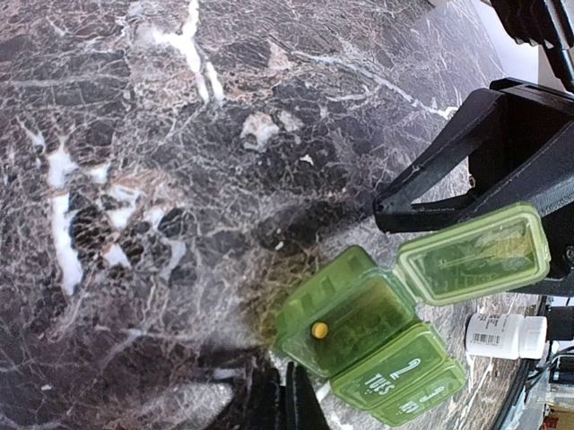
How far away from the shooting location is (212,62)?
0.320 feet

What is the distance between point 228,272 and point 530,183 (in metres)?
0.097

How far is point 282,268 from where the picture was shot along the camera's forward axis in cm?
10.4

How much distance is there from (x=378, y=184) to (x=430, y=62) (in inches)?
5.90

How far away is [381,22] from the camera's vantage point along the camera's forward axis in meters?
0.171

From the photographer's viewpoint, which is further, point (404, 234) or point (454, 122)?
point (404, 234)

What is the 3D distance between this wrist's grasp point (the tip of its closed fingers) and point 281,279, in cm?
3.4

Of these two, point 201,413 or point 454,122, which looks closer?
point 201,413

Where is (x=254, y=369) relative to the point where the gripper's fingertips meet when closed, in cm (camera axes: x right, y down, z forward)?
(-1.1, -0.4, 0.0)

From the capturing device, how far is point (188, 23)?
3.69 inches

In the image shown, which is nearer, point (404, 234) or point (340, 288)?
point (340, 288)

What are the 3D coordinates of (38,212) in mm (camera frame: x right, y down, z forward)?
(-63, -1, 63)

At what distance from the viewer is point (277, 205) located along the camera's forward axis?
0.106 metres

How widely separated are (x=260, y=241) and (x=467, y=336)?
0.590ft

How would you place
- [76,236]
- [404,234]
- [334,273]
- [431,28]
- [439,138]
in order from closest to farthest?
[76,236], [334,273], [439,138], [404,234], [431,28]

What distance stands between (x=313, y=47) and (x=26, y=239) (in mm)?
135

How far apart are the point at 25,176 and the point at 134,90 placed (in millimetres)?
41

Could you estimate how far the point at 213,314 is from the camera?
0.288 ft

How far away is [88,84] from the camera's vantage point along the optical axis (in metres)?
0.073

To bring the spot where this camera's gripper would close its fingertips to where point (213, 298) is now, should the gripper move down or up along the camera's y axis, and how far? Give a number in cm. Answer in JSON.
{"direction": "up", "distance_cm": 2.9}

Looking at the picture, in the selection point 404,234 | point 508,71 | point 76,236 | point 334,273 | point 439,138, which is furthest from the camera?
point 508,71

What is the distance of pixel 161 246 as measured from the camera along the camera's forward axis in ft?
0.269

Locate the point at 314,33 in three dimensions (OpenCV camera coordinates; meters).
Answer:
(0.017, -0.088, 0.130)

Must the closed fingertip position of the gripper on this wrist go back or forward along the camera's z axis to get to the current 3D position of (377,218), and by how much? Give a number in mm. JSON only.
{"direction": "forward", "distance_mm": 27}

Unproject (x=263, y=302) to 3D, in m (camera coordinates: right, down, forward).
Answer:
(-0.005, 0.028, 0.098)

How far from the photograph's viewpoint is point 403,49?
181 mm

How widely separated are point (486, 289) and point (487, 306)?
19.6cm
